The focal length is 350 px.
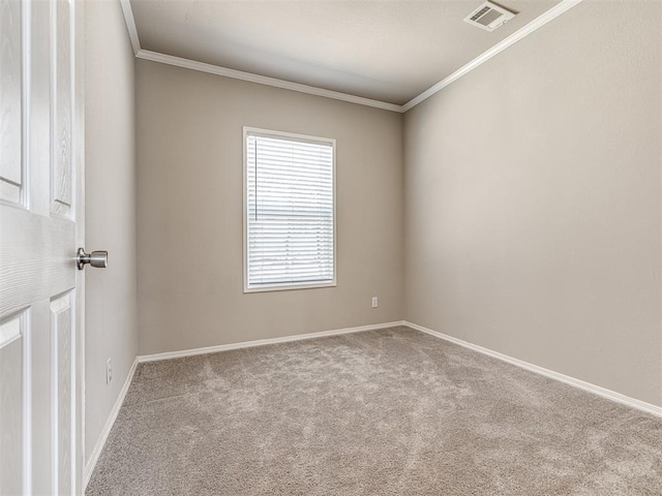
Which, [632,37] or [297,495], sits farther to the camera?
[632,37]

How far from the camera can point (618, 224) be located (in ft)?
7.25

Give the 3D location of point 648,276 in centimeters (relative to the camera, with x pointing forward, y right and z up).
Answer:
(208, 191, -17)

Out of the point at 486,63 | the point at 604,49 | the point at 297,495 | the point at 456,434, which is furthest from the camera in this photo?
the point at 486,63

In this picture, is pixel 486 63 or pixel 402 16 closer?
pixel 402 16

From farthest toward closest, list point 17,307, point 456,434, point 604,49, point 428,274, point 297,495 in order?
point 428,274, point 604,49, point 456,434, point 297,495, point 17,307

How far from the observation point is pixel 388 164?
415 cm

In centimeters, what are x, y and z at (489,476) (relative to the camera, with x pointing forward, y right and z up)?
(150, 69, -99)

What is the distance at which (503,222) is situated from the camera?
3.00 meters

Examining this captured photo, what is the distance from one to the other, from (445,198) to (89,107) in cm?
309

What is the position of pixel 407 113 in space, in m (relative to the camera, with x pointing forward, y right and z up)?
(4.18, 0.92, 1.63)

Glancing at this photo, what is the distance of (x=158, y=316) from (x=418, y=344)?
2453mm

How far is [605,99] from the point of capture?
2270 millimetres

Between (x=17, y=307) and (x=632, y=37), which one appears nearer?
(x=17, y=307)

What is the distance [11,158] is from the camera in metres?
0.57

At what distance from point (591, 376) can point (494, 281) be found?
976 millimetres

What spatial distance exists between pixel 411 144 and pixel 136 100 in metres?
2.86

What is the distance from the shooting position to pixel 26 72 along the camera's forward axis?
62cm

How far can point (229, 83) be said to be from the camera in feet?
11.0

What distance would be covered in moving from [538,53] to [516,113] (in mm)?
438

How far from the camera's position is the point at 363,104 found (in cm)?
400

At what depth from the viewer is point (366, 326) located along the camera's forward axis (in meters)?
4.04

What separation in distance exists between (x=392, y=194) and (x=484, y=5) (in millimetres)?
2057
